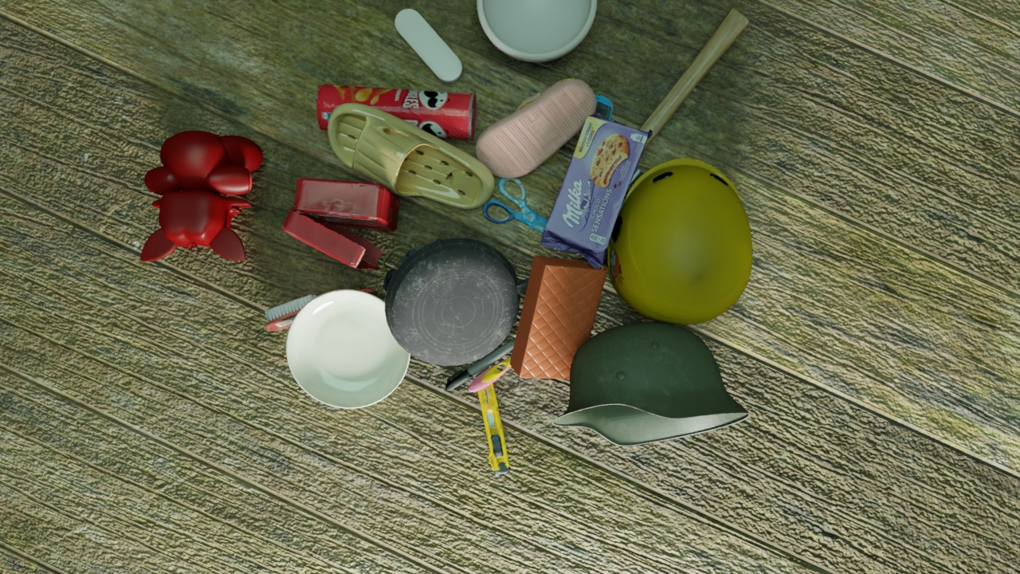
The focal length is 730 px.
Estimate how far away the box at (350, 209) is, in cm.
105.4
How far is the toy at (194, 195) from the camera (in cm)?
107.9
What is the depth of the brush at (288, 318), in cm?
111.4
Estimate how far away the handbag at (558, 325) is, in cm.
106.6
